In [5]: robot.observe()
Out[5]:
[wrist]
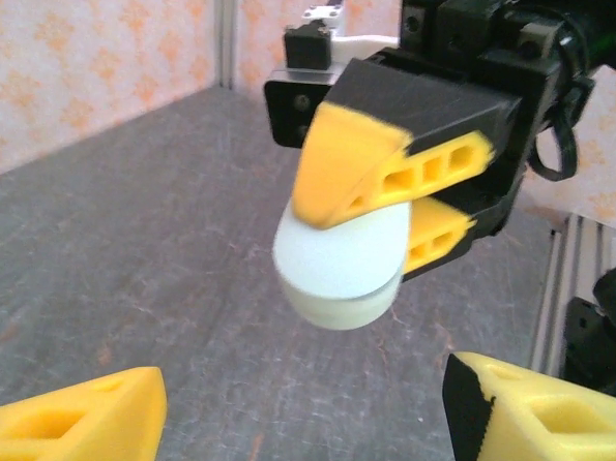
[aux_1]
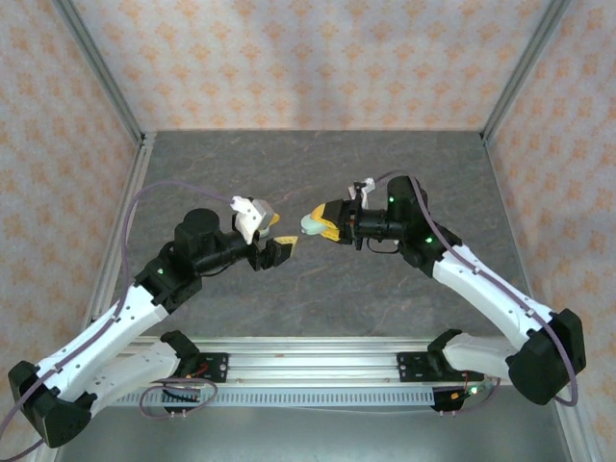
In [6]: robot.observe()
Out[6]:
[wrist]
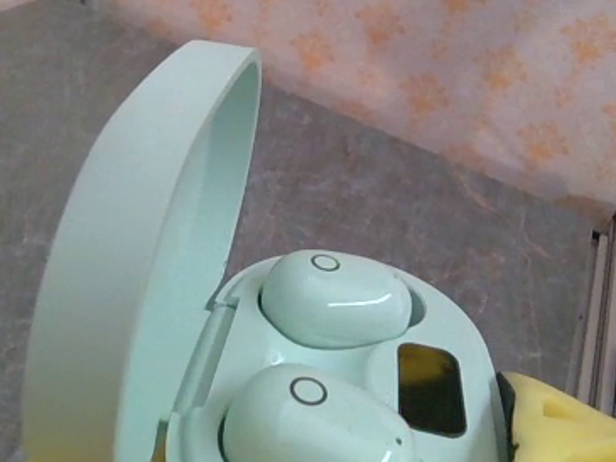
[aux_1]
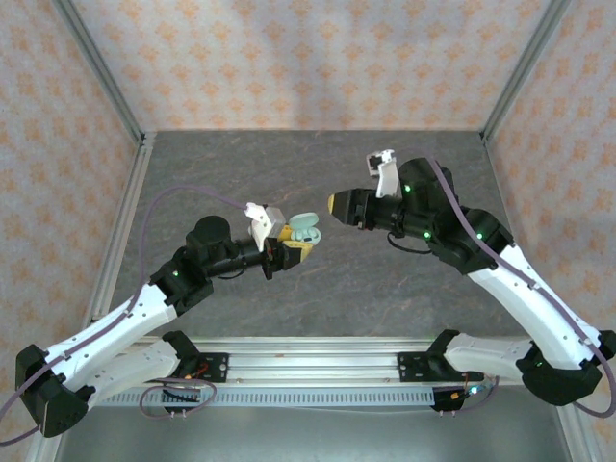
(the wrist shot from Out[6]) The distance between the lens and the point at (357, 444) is 0.067 m.
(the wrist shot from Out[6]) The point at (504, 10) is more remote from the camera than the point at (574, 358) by 0.132 m.
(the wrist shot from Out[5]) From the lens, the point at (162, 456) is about 0.331 m away.
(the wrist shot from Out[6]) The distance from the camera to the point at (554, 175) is 0.735 m.
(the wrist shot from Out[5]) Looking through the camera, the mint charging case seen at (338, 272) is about 0.116 m away.
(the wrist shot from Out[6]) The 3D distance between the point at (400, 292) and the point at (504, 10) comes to 0.643 m.
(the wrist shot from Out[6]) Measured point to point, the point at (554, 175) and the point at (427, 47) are 0.202 m apart.
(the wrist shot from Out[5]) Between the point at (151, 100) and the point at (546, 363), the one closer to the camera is the point at (546, 363).
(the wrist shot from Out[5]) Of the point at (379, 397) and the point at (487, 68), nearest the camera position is the point at (487, 68).
